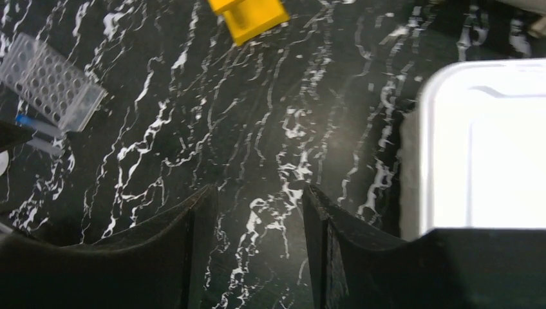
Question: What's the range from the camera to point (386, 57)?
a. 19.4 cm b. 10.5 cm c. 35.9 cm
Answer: c

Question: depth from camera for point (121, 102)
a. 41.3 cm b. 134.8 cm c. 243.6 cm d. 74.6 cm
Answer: a

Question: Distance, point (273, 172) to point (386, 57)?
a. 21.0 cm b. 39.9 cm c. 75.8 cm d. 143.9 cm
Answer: a

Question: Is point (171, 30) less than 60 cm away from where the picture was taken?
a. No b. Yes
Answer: b

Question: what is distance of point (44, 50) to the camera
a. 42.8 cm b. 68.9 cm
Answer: a

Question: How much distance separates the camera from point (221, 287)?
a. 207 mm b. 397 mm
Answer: b

